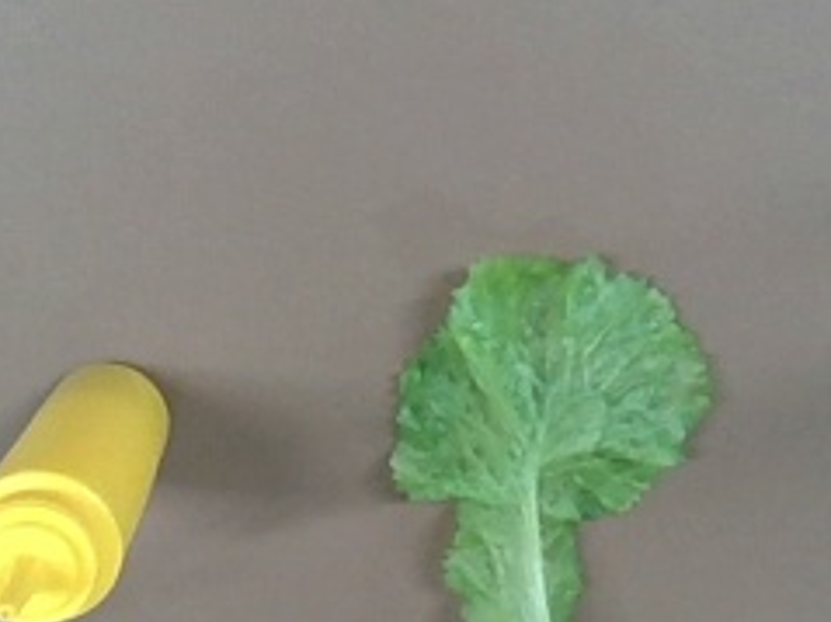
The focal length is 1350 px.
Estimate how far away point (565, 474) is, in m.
0.519
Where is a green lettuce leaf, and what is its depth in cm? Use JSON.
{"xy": [554, 394], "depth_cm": 50.9}
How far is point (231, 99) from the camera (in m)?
0.502
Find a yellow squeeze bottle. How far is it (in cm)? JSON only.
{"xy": [43, 533], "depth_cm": 37.3}
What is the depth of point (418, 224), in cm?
51.4
